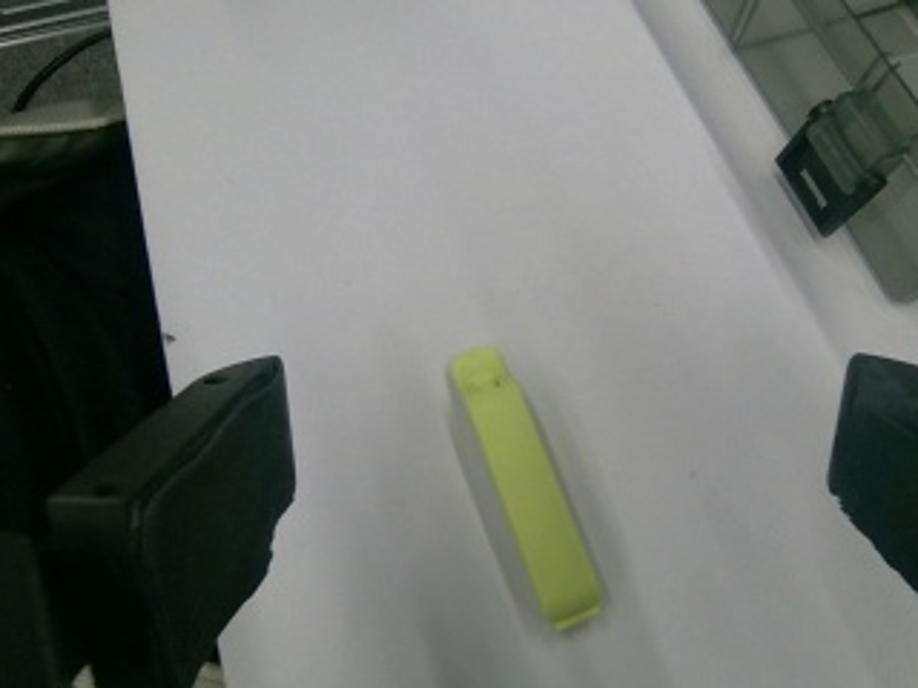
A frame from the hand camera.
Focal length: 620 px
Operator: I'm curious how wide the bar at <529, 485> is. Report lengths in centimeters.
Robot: 1.4 cm
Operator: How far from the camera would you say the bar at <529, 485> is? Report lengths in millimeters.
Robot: 142 mm
